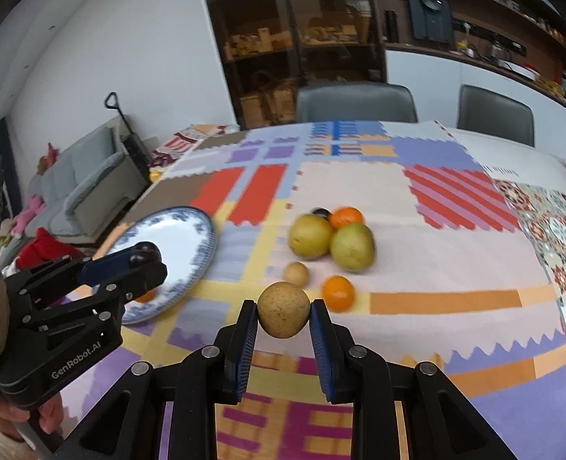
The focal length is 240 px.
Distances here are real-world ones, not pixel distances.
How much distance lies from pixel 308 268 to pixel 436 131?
1.823 ft

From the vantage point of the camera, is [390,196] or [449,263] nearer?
[449,263]

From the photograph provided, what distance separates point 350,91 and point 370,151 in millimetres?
302

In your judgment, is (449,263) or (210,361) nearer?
(210,361)

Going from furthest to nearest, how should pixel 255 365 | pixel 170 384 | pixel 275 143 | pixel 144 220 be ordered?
1. pixel 275 143
2. pixel 144 220
3. pixel 255 365
4. pixel 170 384

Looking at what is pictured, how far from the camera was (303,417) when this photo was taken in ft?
0.477

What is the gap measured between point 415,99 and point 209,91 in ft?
4.335

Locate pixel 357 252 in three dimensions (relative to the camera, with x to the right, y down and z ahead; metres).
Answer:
(0.069, 0.021, 0.215)

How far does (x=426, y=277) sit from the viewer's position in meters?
0.219

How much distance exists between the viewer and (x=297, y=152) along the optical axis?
487 millimetres

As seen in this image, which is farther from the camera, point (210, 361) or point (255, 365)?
point (255, 365)

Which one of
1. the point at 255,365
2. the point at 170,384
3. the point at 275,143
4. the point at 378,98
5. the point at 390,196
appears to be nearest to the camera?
the point at 170,384

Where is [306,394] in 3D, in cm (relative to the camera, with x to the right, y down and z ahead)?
(1.9, 13.3, 16.0)

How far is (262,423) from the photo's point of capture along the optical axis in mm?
145

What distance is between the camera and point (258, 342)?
203mm

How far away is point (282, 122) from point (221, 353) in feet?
4.745

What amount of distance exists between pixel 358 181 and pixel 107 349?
381mm

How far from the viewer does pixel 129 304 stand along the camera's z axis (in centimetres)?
24.8

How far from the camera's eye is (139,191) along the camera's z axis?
6.442 ft

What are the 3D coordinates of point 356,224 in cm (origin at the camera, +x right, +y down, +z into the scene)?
(7.3, -0.6, 22.8)

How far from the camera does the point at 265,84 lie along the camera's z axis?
120.0 centimetres

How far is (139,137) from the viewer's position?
163.9cm

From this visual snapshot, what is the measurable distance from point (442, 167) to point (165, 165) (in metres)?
1.359
